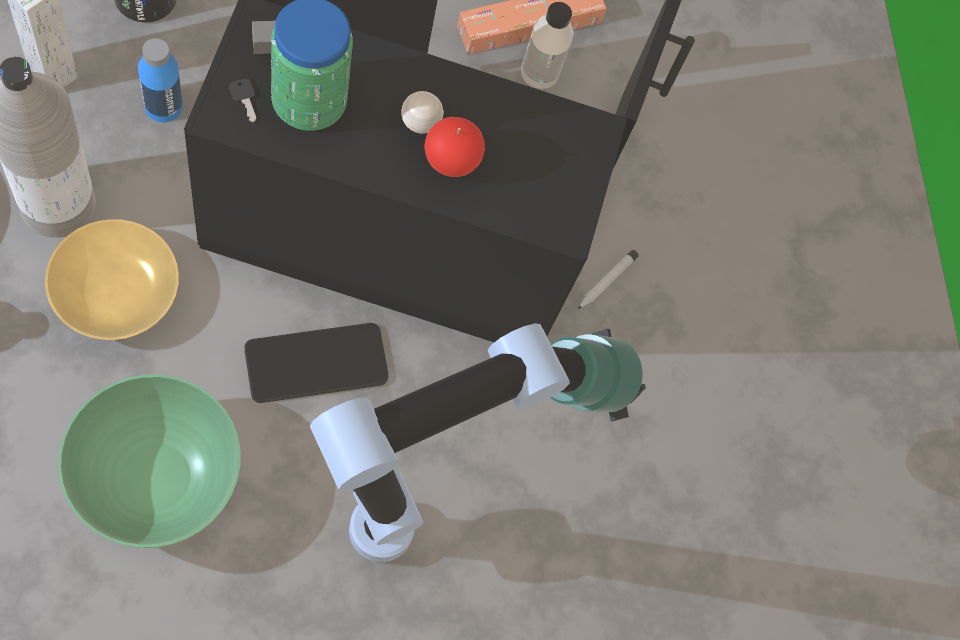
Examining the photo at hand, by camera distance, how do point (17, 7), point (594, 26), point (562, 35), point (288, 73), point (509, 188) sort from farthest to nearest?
point (594, 26) → point (562, 35) → point (17, 7) → point (509, 188) → point (288, 73)

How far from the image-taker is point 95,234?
168.4cm

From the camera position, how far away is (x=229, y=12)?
184.3cm

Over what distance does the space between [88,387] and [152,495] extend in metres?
0.149

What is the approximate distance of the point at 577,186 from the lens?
4.893ft

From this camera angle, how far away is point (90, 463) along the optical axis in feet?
5.217

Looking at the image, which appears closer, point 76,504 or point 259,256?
point 76,504

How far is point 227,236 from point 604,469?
1.694 ft

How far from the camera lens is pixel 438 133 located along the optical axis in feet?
4.704

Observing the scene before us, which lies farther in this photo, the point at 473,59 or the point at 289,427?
the point at 473,59

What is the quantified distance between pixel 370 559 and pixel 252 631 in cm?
15.0

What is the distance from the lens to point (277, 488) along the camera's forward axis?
1.633 metres

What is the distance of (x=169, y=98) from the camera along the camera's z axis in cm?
172.7

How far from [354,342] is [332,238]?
6.34 inches

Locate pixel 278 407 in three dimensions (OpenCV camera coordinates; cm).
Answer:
(-23.3, 10.1, 166.7)

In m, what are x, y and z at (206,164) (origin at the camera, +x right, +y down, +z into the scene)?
(-0.286, -0.163, 1.508)

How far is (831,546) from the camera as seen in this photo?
1697mm
